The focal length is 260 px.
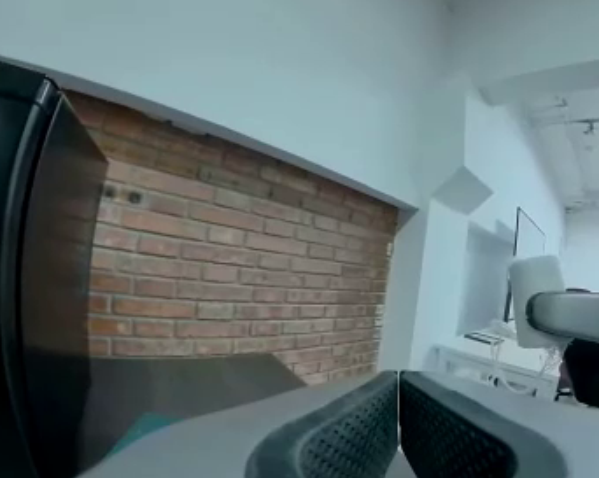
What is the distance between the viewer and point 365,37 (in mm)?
943

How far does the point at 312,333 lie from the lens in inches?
40.69

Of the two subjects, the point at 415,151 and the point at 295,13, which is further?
the point at 415,151

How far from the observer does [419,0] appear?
111.0 cm

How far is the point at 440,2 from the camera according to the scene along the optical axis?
3.998 ft

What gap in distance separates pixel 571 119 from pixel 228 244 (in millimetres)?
3466

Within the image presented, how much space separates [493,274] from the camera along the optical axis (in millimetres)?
1632

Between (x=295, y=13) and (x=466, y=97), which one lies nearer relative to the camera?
(x=295, y=13)

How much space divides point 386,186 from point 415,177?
0.218 metres

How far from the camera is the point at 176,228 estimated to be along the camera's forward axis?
80.8 cm

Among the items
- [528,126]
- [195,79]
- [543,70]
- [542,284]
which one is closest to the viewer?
[542,284]

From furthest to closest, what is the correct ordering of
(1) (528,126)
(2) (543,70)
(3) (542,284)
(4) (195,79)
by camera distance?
(1) (528,126) > (2) (543,70) > (4) (195,79) > (3) (542,284)

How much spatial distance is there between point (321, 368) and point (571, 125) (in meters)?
3.543

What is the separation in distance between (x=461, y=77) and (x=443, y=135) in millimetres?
357

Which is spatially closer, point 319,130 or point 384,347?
point 319,130

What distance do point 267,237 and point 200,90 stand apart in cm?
49.4

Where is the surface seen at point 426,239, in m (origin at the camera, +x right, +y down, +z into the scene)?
(0.562, -0.001, 1.091)

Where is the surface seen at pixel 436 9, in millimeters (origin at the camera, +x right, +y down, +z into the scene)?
(727, -1475, 1196)

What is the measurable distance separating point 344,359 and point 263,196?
759 mm

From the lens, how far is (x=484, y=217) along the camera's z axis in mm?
1505

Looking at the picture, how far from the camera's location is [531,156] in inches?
85.13

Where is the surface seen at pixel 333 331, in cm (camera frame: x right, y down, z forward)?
(12.8, 38.9, 108.0)

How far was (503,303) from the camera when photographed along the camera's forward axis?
1746 mm
